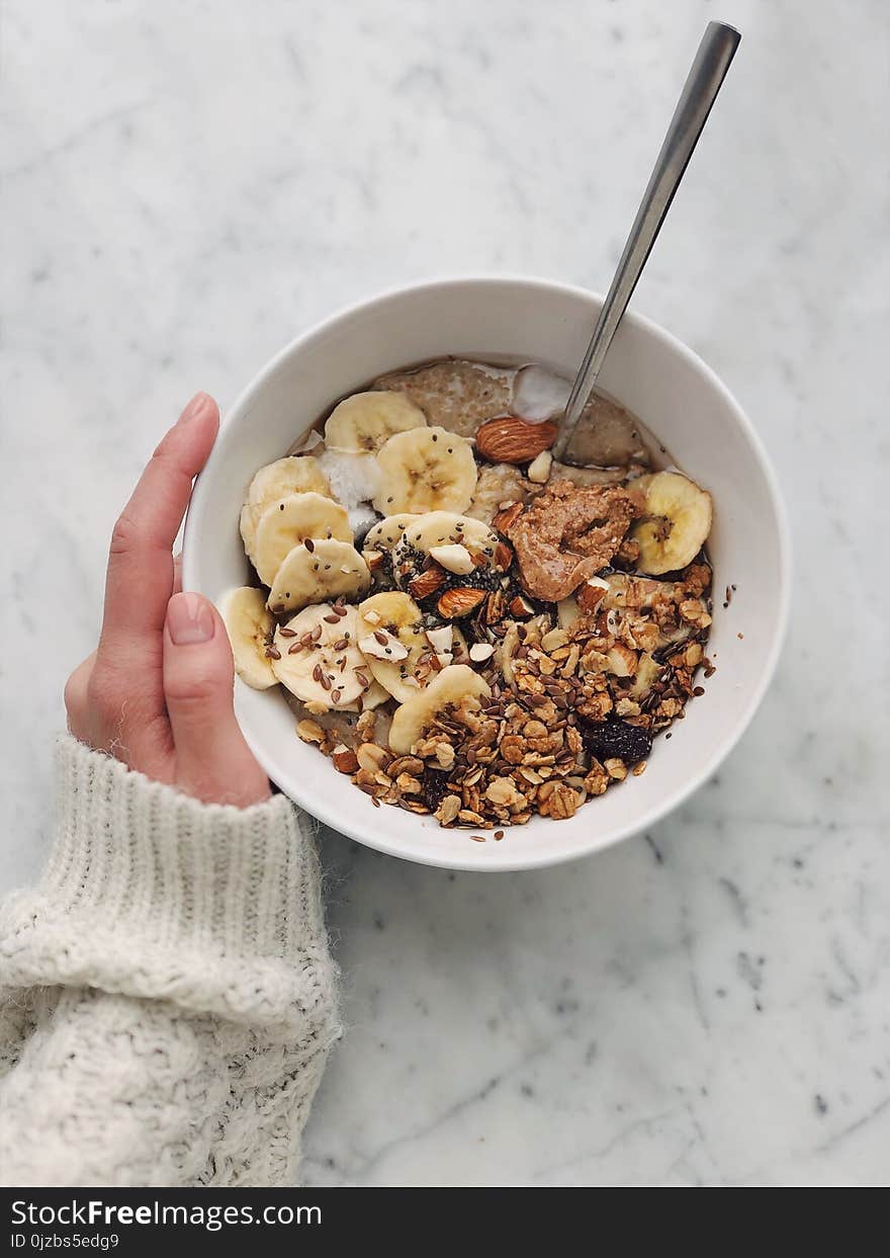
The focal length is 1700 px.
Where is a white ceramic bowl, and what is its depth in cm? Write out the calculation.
Pixel: (631, 383)
Endpoints: (309, 332), (727, 750)
Apparent size = √((727 − 309)² + (750 − 332)²) = 591 px
Physical size ≈ 16.9 cm
Depth = focal length × physical size / apparent size = 1700 × 16.9 / 591 = 48.6 cm
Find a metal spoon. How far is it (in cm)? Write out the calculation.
Pixel: (651, 211)
Endpoints: (553, 455), (723, 25)
Apparent size = √((723 − 553)² + (455 − 25)²) = 462 px
Physical size ≈ 12.0 cm
Depth = focal length × physical size / apparent size = 1700 × 12.0 / 462 = 44.2 cm
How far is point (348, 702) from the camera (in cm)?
49.3
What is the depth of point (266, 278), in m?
0.543
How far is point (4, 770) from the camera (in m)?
0.544
